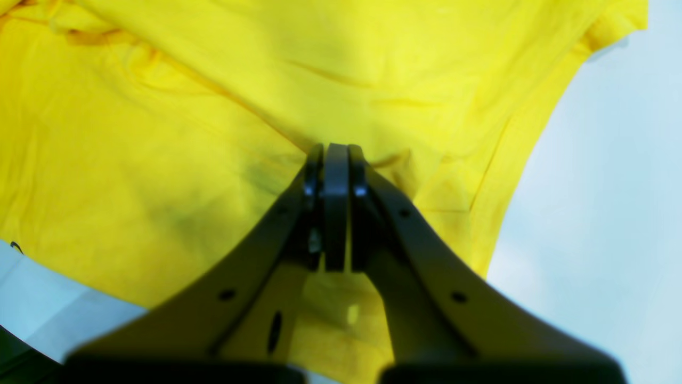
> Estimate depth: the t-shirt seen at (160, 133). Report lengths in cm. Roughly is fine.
15
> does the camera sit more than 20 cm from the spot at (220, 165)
no
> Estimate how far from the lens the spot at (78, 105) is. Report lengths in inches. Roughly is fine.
6
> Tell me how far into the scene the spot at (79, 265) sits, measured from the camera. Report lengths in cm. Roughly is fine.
15
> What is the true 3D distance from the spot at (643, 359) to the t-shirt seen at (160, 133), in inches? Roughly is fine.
10
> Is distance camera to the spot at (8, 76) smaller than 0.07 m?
no
